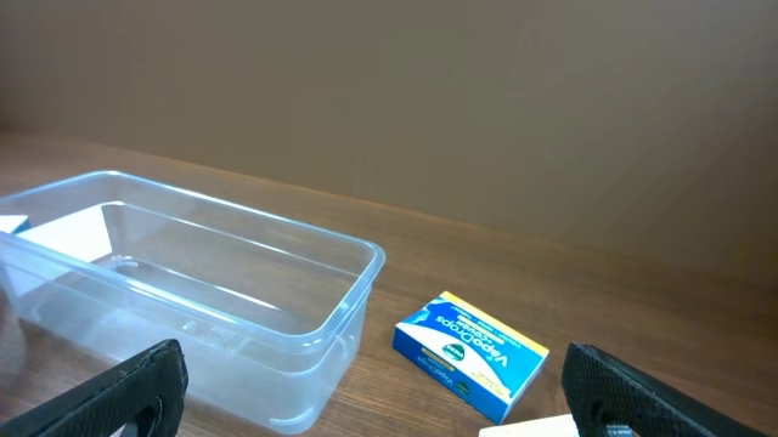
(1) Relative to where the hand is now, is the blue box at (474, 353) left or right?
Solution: Right
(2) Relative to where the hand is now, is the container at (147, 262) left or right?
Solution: Left
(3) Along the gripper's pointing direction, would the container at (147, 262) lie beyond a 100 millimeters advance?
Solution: Yep
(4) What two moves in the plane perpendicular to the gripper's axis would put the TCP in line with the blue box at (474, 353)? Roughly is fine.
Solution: Right 7 centimeters; down 17 centimeters
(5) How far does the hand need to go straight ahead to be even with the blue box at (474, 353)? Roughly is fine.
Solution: 18 centimeters
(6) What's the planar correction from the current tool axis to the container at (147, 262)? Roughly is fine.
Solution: Left 26 centimeters; down 15 centimeters
